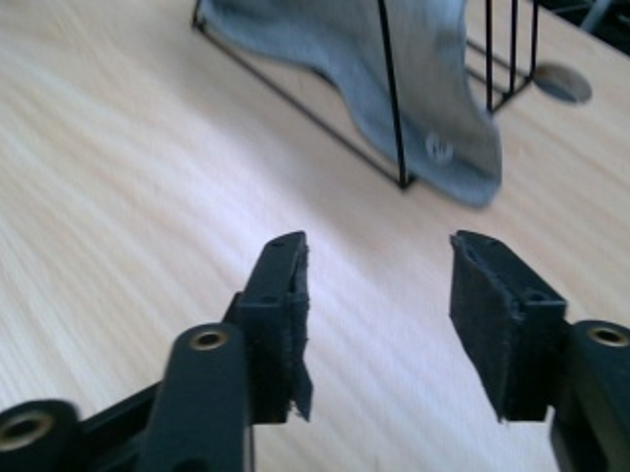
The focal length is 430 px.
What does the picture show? Two dark gripper fingers are over a light wood-grain surface, with a blue-grey cloth draped in a black wire frame beyond them.
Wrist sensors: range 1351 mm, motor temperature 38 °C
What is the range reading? The range reading is 1351 mm.
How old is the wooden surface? Can't tell from the photo.
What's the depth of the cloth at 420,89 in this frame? 0.232m
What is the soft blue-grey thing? It looks like a piece of fabric, perhaps a garment or towel.
